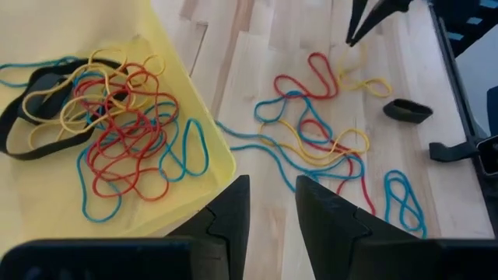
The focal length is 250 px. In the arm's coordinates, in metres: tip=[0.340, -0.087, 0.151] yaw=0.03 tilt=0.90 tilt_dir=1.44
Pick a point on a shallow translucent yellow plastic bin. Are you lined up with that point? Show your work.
Shallow translucent yellow plastic bin: pixel (56, 28)
Where the gripper would land if lowered straight down: (233, 241)
Error right in the picture ≈ -0.230 m
Error up in the picture ≈ 0.240 m
Picture right, in the arm's axes = (cos(yaw), sin(yaw)) = (cos(0.03), sin(0.03)) = (1.000, 0.030)
Picture up, in the arm's axes = (-sin(yaw), cos(yaw)) = (-0.030, 1.000)
Move = error right × picture right + error up × picture up = -0.230 × (1.000, 0.030) + 0.240 × (-0.030, 1.000) = (-0.237, 0.233) m
New position = tip + move = (0.340, -0.087) + (-0.237, 0.233) = (0.103, 0.146) m
Length of the move = √((-0.237)² + 0.233²) = 0.332 m
Lined up (within 0.02 m)? 0.332 ≥ 0.02, so no
